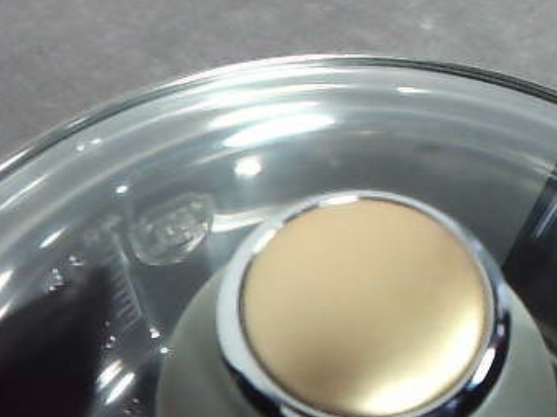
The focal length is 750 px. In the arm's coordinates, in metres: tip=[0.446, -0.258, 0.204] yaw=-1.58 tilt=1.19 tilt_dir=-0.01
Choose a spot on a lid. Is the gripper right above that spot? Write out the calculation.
Lid: at (145, 188)
Spot straight below the gripper: (346, 287)
Offset right in the image ≈ -0.062 m
Offset up in the image ≈ 0.076 m
Image right, in the arm's axes = (cos(yaw), sin(yaw)) = (cos(-1.58), sin(-1.58)) = (-0.009, -1.000)
Image up, in the arm's axes = (-sin(yaw), cos(yaw)) = (1.000, -0.009)
Move = offset right · image right + offset up · image up = -0.062 · (-0.009, -1.000) + 0.076 · (1.000, -0.009) = (0.077, 0.061) m
Target = tip + move = (0.446, -0.258) + (0.077, 0.061) = (0.523, -0.197) m
Length of the move = √(0.077² + 0.061²) = 0.098 m
Lined up (within 0.02 m)? 0.098 ≥ 0.02, so no
